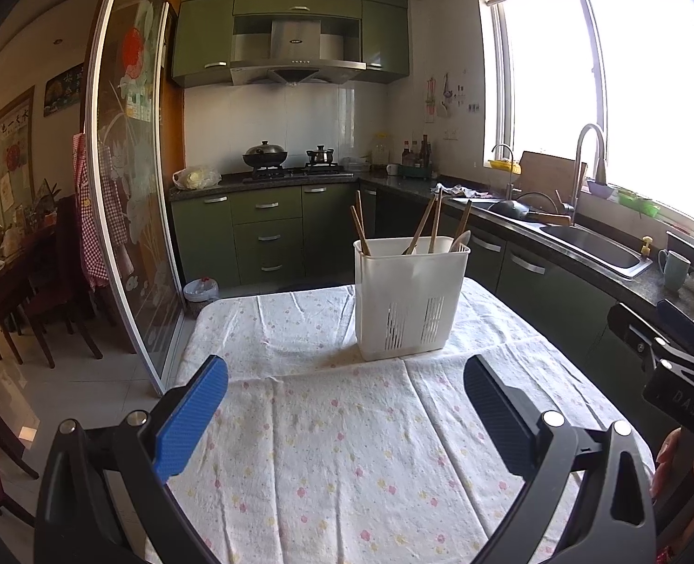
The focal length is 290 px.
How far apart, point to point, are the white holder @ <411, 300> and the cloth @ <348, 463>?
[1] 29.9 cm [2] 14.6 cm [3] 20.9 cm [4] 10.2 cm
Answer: [3] 20.9 cm
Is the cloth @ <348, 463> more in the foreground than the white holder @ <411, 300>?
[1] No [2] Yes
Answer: [2] Yes
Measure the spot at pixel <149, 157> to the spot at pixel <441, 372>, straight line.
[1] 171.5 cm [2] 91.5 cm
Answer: [1] 171.5 cm
